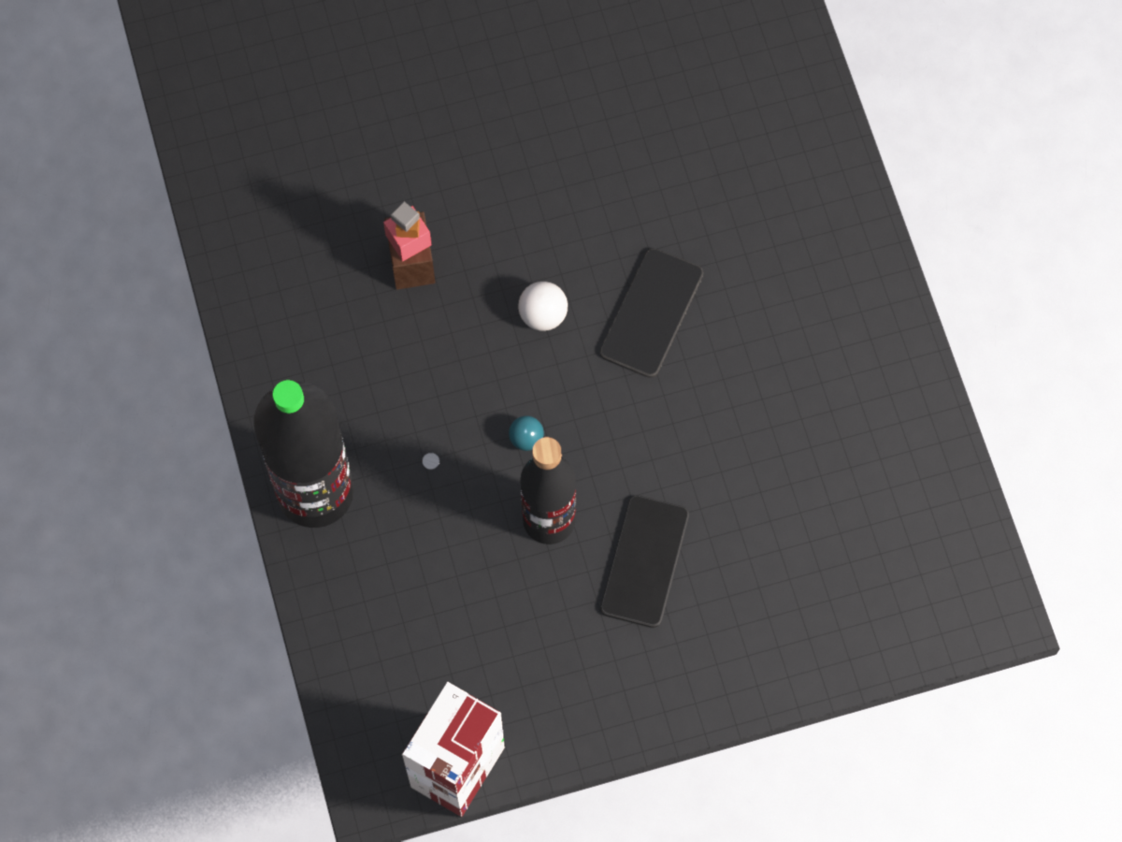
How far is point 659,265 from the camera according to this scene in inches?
124.12

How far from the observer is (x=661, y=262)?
10.347 feet

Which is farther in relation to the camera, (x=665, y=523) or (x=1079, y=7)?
(x=1079, y=7)

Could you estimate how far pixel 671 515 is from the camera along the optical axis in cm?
304.5

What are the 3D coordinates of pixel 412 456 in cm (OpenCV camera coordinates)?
(-17.0, 4.0, 308.1)

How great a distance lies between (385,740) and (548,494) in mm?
334

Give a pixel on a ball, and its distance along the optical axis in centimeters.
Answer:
(542,306), 308.5 centimeters

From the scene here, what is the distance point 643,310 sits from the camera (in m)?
3.133

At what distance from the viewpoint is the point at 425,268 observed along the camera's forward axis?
3.111 meters

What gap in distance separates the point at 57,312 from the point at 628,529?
113.0cm

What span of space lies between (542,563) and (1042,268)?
1117 millimetres

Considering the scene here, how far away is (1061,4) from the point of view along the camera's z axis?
396.2cm

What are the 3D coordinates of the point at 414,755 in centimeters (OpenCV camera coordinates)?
(-15.2, 34.8, 279.7)

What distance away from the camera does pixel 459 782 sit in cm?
280.0

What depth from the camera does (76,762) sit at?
357.6 centimetres

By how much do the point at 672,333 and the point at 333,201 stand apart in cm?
43.6

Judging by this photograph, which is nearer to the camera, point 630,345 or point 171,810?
point 630,345
